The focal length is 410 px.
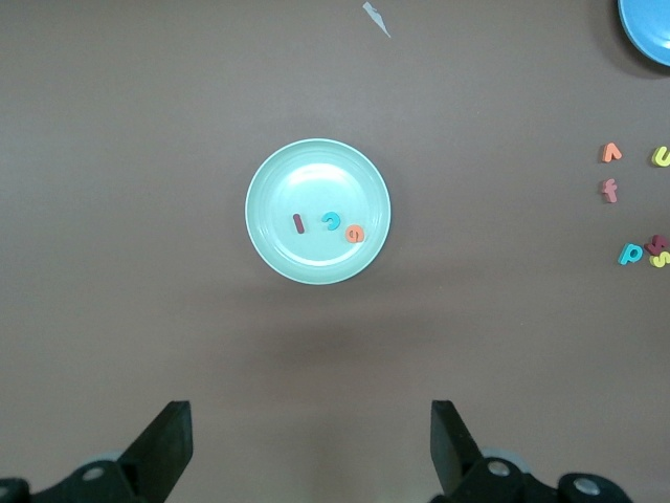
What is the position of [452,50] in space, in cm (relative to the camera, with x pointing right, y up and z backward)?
(15.2, 27.3, -53.7)

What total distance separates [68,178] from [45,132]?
2.67 inches

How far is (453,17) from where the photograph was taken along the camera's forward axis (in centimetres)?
53.0

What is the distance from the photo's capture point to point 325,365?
61.0 cm

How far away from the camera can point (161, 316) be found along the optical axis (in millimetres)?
600

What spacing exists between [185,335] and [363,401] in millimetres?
287

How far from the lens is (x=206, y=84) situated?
54.6 centimetres

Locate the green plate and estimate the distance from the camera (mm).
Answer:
[304, 173], 559 mm

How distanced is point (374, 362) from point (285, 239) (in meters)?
0.23

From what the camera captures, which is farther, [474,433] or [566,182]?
[474,433]

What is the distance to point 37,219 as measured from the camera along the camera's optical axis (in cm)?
57.8

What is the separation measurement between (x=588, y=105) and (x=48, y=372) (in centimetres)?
87.6

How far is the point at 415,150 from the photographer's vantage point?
559mm

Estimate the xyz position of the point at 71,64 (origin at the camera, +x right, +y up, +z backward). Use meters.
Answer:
(-0.360, 0.259, -0.543)

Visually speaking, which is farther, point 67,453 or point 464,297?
point 67,453

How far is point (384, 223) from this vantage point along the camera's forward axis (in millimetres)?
559

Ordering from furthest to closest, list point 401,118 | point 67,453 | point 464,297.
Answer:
point 67,453 > point 464,297 > point 401,118

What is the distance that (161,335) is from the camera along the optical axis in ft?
1.99
